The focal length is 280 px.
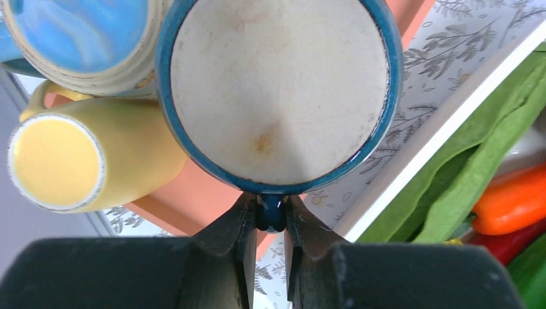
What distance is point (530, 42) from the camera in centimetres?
16.6

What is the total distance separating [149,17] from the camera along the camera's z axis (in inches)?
4.97

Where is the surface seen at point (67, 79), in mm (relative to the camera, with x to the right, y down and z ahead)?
(-100, -38, 132)

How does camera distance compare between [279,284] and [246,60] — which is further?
[279,284]

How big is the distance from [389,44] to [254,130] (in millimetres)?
49

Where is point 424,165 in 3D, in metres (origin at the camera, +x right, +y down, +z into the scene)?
(0.108, 0.005, 0.198)

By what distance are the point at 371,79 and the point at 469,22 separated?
0.230 m

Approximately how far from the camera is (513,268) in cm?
23.0

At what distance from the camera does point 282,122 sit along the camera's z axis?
8.6 centimetres

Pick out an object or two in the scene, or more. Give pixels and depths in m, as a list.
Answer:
- tray (199, 193): 0.261 m
- yellow mug (84, 161): 0.151 m
- light blue mug (76, 39): 0.127 m

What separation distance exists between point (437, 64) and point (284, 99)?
0.743 feet

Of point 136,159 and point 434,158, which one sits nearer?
point 136,159

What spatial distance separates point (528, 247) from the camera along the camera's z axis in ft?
0.771

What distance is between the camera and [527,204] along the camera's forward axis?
0.726 feet

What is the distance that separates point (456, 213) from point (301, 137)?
0.588ft

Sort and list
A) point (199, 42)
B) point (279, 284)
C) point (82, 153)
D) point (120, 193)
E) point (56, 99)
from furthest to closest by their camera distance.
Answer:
point (279, 284)
point (56, 99)
point (120, 193)
point (82, 153)
point (199, 42)

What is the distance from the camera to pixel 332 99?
0.084 meters

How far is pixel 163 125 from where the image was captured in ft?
0.702
